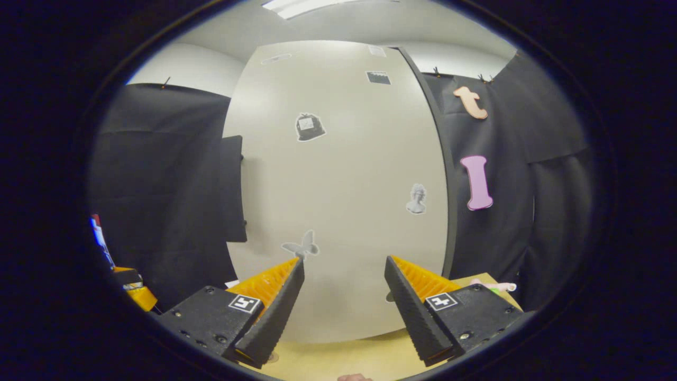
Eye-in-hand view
Query: Is the spot at (469, 123) nearer the camera than the spot at (255, 286), or is it the reverse?
Result: The spot at (255, 286).
Query: Is the spot at (451, 128) nearer the camera than the spot at (426, 310), or is it the reverse?
Result: The spot at (426, 310).
Query: Please tell me the depth of the spot at (463, 157) as seen from the camera. (in m)
Result: 0.654 m.
Query: Is the spot at (468, 233) less than 0.3 m out from the lens? (yes/no)
Result: No.
Query: Depth reading at the spot at (460, 274) in m?
Result: 0.638 m.
